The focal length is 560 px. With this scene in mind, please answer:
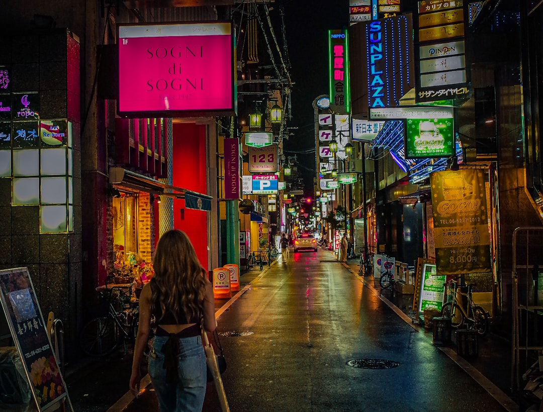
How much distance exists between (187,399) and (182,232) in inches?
52.9

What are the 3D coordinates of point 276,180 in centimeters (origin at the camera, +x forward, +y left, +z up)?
(3328, -31, 154)

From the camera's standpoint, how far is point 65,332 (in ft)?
33.4

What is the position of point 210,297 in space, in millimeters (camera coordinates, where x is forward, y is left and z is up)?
(4547, 496, -745)

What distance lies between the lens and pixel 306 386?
323 inches

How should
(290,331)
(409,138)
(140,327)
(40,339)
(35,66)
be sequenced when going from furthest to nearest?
(409,138) → (290,331) → (35,66) → (40,339) → (140,327)

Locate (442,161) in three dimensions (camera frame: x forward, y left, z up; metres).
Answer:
(16.78, -5.13, 1.33)

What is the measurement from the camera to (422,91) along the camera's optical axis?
13164 mm

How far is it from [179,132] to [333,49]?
9447mm

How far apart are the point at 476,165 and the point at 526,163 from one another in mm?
5281

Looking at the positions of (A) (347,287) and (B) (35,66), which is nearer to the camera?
(B) (35,66)

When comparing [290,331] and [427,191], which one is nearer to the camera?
[290,331]

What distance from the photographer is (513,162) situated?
1155cm

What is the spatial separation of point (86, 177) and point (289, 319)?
643 centimetres

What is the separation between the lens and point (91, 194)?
11.6 metres

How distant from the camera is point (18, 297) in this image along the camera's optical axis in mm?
5930

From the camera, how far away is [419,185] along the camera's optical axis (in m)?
20.9

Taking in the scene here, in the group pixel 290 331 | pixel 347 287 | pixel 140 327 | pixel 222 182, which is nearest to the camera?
pixel 140 327

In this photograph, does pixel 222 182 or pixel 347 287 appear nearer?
pixel 347 287

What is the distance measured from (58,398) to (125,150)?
7.88 meters

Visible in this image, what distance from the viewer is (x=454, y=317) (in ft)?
41.9

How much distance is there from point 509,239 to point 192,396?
9.45m

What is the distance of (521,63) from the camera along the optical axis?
27.2 feet
